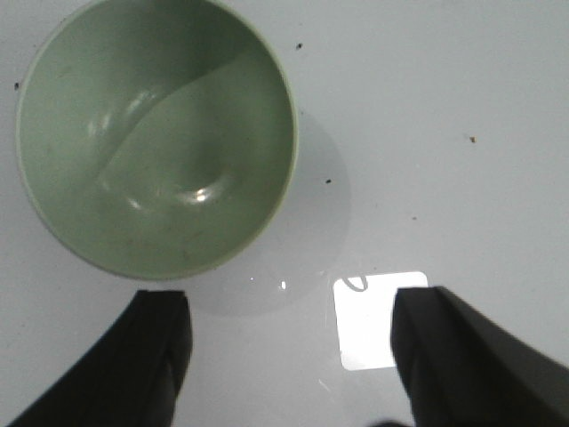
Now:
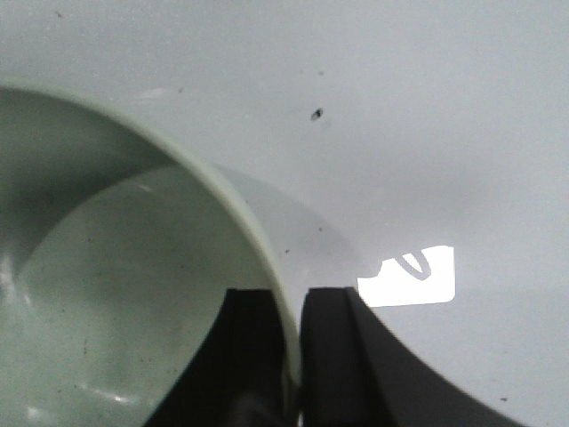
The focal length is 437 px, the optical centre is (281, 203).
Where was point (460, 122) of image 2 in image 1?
[376, 59]
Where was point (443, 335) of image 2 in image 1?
[375, 188]
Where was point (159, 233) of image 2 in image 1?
[205, 122]
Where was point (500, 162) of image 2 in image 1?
[400, 81]
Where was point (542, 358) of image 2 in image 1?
[436, 201]
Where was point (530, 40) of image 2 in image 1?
[409, 16]
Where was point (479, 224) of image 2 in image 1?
[391, 118]
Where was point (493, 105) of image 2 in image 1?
[393, 50]
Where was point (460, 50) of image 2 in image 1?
[373, 21]
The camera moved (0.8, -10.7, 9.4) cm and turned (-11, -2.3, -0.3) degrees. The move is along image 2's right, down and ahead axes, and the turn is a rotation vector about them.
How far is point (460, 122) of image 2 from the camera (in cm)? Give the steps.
Same point in image 1: (376, 59)
Lens distortion: small
Without the rotation = (376, 59) rotated by (11, 2.3, 0.3) degrees = (405, -43)
Shift in y = -43 − 122 = -165 px
Pixels from centre = -43 − 203 = -246 px
Depth = (focal length × move down − pixels from centre × move ahead) / shift = (437 × (-10.7) − (-246) × 9.4) / (-165) = (-4675.9 − (-2312.4)) / (-165) = -2363.5 / (-165) = 14.3 cm
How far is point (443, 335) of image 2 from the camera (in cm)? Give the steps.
Same point in image 1: (375, 188)
Lens distortion: small
Without the rotation = (375, 188) rotated by (11, 2.3, 0.3) degrees = (397, 102)
Shift in y = 102 − 335 = -233 px
Pixels from centre = 102 − 203 = -101 px
Depth = (focal length × move down − pixels from centre × move ahead) / shift = (437 × (-10.7) − (-101) × 9.4) / (-233) = (-4675.9 − (-949.4)) / (-233) = -3726.5 / (-233) = 16.0 cm
